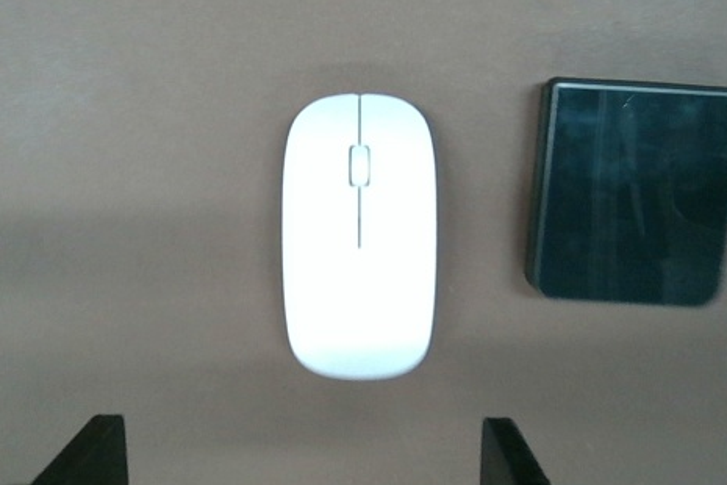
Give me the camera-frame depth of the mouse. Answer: 22.2 cm
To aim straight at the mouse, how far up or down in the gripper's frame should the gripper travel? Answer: up by 6.4 cm
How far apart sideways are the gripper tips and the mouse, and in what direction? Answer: right by 1.7 cm
